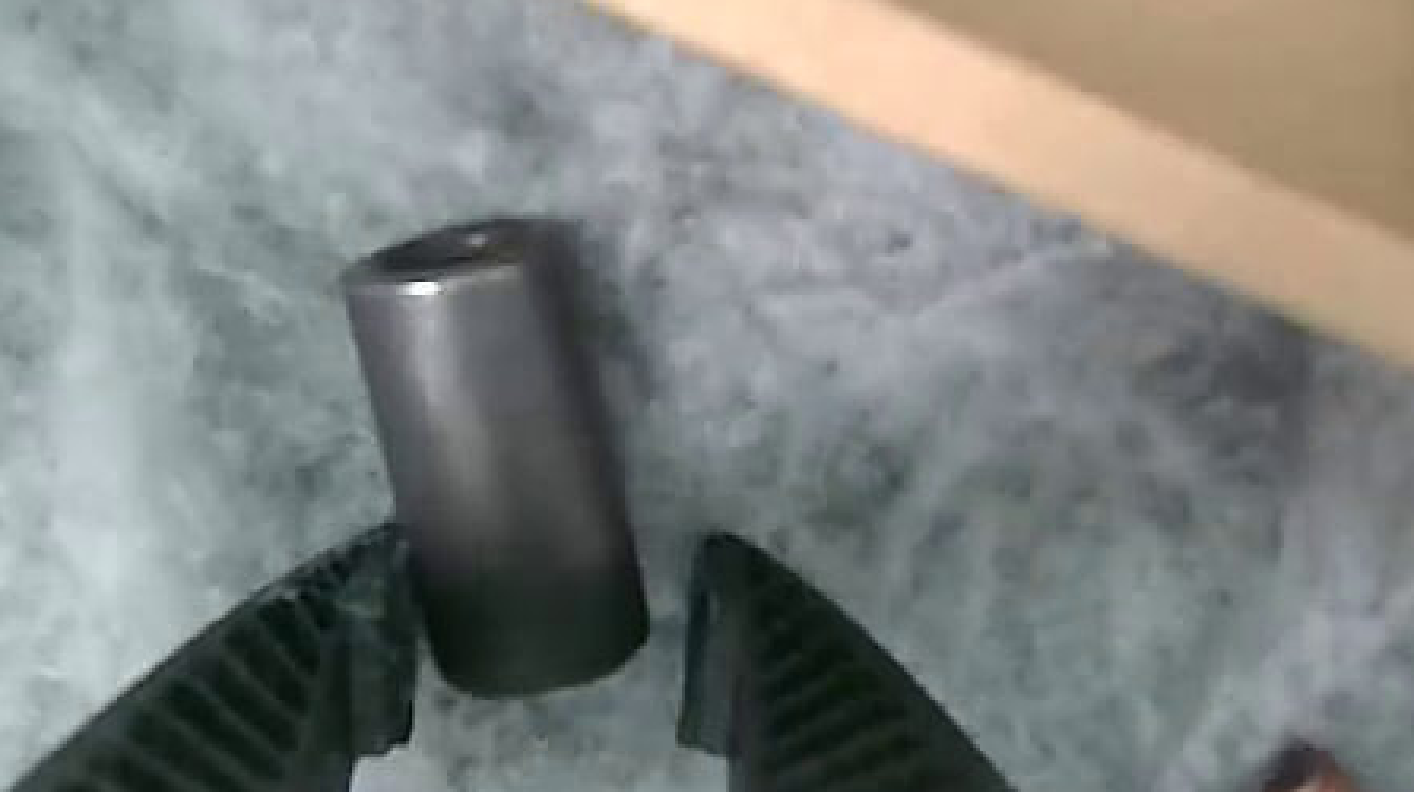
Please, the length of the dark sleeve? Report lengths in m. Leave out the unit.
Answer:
0.040
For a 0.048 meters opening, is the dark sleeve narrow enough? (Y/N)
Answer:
Y
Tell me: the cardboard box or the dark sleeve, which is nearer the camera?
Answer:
cardboard box
